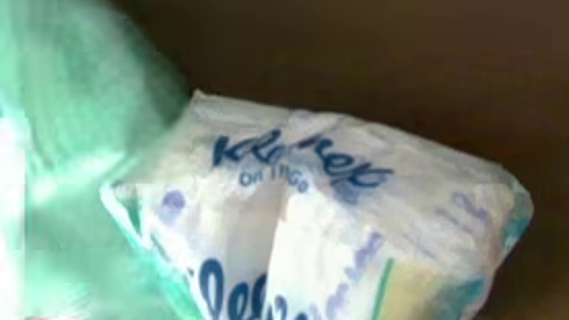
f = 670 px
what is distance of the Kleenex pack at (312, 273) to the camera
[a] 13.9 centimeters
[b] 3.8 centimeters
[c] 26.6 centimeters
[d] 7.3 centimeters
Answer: d
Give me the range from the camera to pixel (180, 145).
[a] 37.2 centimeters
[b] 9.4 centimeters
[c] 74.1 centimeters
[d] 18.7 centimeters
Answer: b
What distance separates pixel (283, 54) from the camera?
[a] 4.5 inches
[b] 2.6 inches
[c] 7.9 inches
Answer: a
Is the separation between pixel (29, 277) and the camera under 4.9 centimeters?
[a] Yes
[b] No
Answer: b
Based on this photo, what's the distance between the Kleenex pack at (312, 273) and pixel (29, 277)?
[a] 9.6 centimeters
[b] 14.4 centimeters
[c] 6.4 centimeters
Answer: c
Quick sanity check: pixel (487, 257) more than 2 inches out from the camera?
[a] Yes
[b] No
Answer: a
